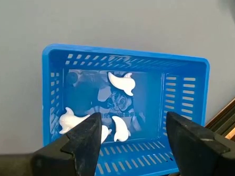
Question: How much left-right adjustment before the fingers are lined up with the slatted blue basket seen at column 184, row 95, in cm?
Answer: Roughly 6.5cm to the right.

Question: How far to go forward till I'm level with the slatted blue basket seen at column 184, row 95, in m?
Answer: 0.084m.

